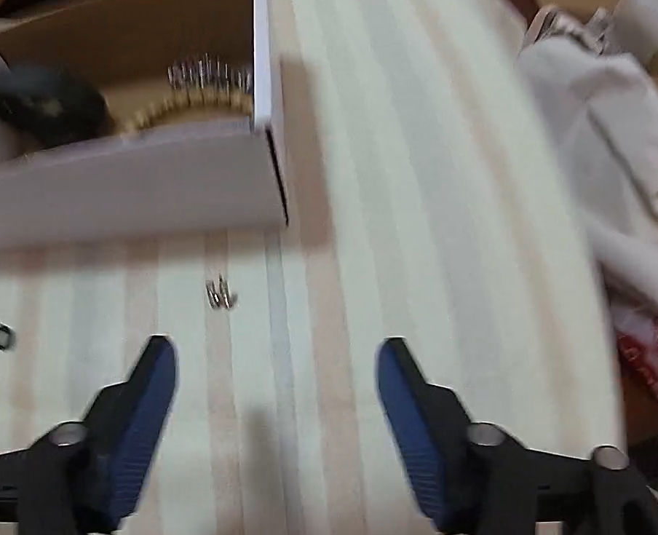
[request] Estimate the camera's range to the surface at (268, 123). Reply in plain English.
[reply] In this image, the depth of the surface at (268, 123) is roughly 14.0 centimeters.
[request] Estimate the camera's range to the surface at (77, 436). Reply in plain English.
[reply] In this image, the depth of the surface at (77, 436) is roughly 7.1 centimeters.
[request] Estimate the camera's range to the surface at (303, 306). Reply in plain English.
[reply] In this image, the depth of the surface at (303, 306) is roughly 19.1 centimeters.
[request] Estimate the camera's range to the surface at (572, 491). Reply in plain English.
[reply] In this image, the depth of the surface at (572, 491) is roughly 6.9 centimeters.
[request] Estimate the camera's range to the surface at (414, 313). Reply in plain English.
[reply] In this image, the depth of the surface at (414, 313) is roughly 18.8 centimeters.
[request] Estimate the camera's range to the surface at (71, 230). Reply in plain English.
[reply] In this image, the depth of the surface at (71, 230) is roughly 18.8 centimeters.
